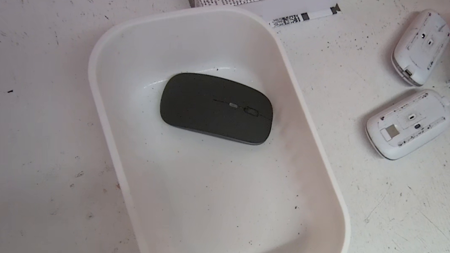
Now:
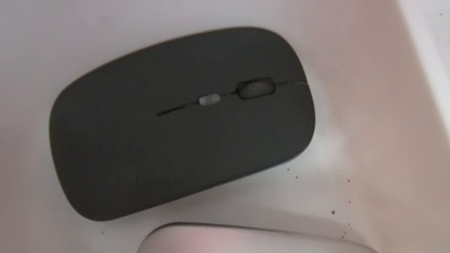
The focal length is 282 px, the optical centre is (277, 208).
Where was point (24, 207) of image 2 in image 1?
[131, 131]
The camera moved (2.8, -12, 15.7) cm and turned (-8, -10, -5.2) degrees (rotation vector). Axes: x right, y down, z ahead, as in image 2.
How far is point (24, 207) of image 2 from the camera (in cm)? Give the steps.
Match in image 1: (131, 131)
Lens distortion: small, but non-square pixels can throw off triangulation
Depth ~ 12.7 cm
